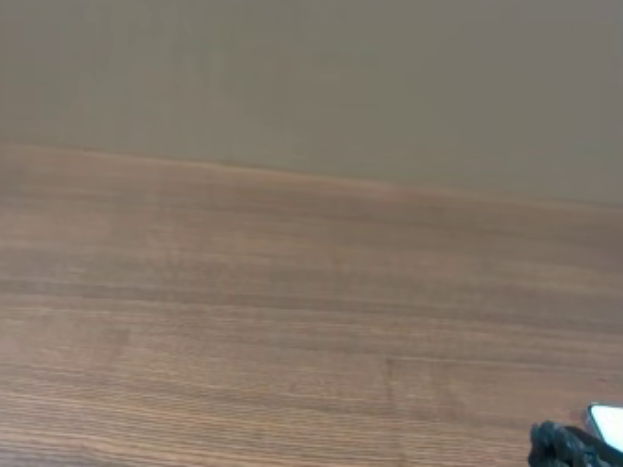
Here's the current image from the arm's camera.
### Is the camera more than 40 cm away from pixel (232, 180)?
yes

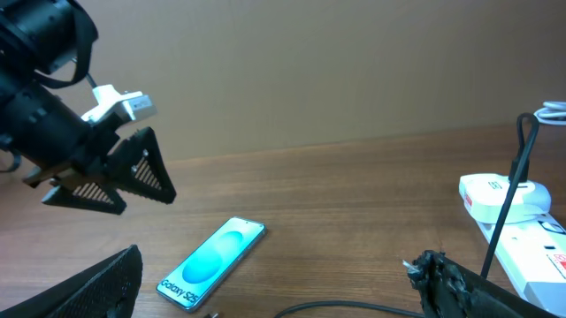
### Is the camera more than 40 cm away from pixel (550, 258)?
no

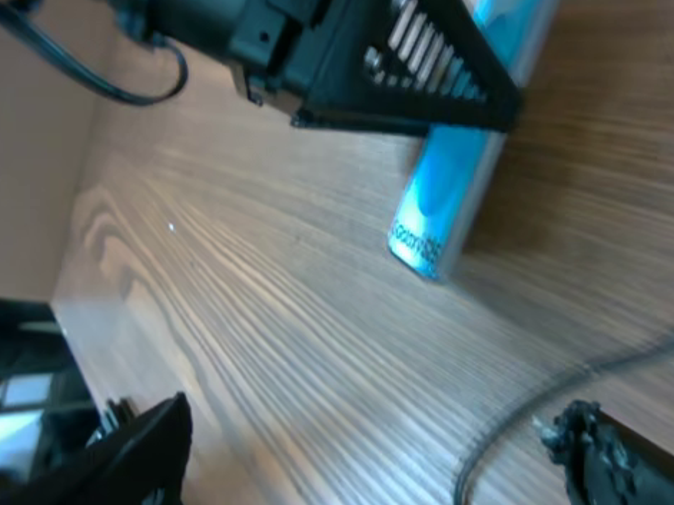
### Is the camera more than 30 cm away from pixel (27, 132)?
yes

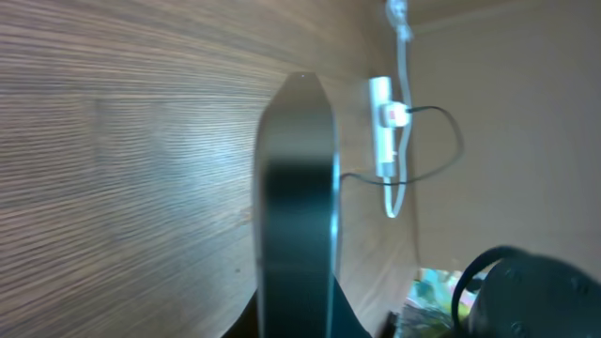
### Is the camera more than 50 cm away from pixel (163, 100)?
no

